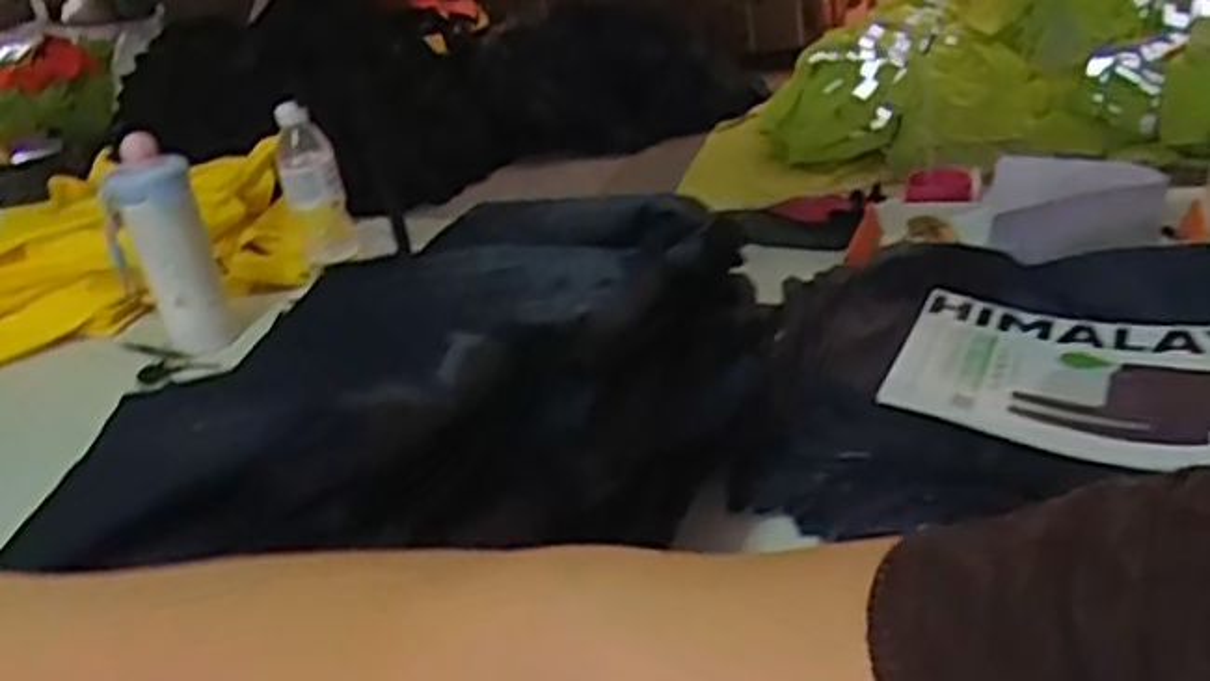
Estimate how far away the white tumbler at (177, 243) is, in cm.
114.6
